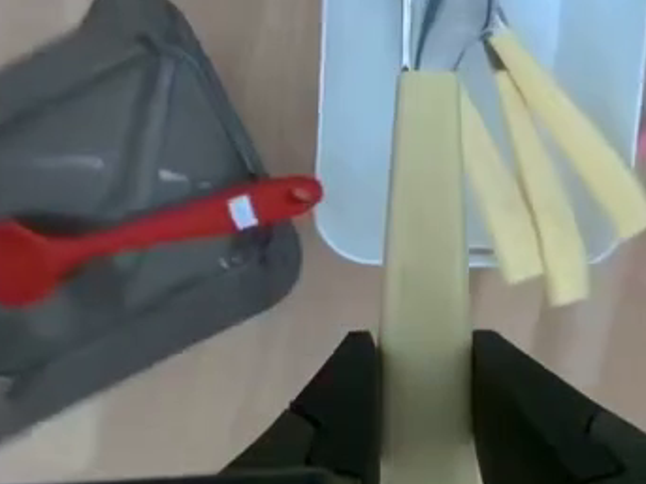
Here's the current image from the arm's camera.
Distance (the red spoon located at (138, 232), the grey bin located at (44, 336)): 11.0 cm
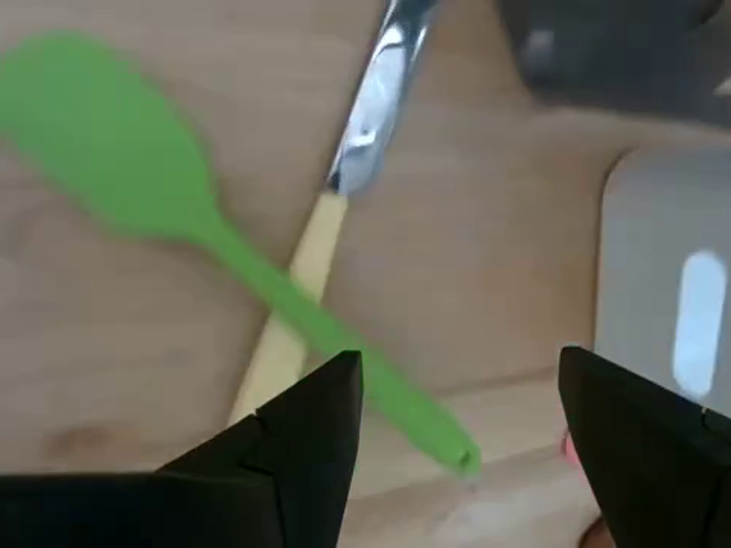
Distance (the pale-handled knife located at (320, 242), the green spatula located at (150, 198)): 5.6 cm
